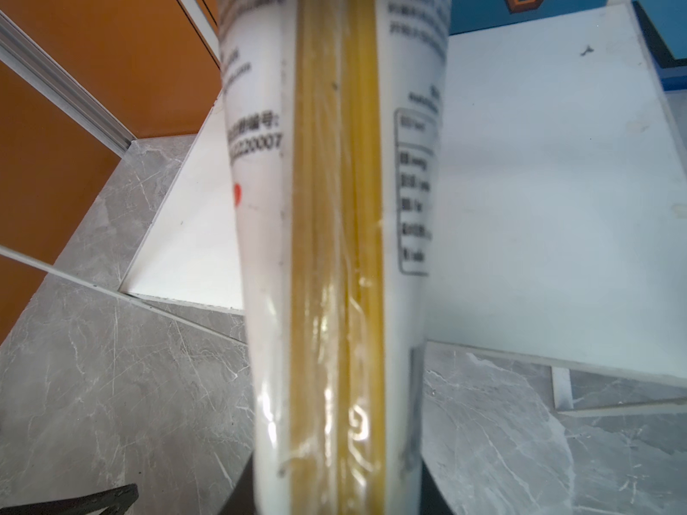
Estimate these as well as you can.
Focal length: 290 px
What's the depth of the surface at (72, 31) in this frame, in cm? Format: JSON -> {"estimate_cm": 44.5}
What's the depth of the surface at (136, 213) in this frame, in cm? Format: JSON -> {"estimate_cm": 50.2}
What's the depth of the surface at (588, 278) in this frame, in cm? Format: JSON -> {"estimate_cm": 11.3}
